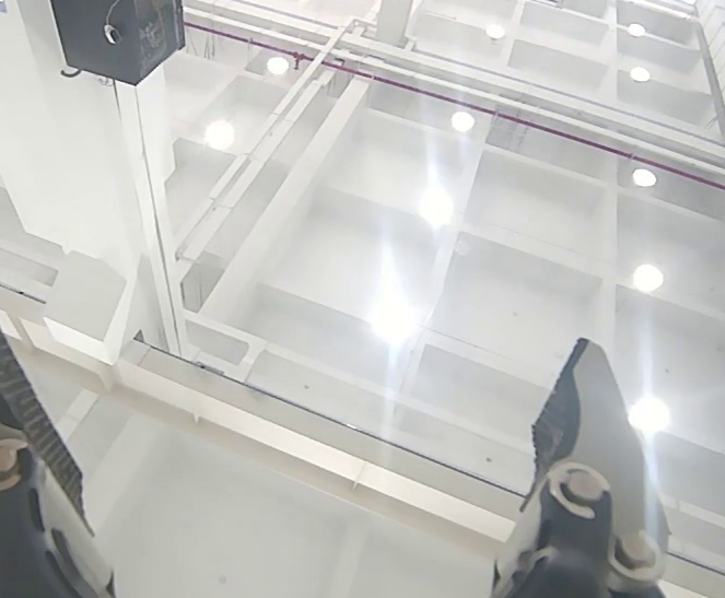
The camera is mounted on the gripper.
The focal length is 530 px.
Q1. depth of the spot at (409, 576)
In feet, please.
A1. 9.5 ft

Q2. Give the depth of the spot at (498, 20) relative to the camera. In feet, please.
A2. 18.7 ft

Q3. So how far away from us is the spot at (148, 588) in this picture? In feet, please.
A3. 8.6 ft

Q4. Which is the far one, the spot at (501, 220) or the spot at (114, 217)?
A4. the spot at (501, 220)

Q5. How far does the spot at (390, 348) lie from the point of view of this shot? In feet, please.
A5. 11.1 ft

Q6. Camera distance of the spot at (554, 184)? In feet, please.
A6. 14.9 ft

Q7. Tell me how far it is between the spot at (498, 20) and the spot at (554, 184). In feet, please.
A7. 7.6 ft

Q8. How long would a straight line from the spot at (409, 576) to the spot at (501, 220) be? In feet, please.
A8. 8.7 ft

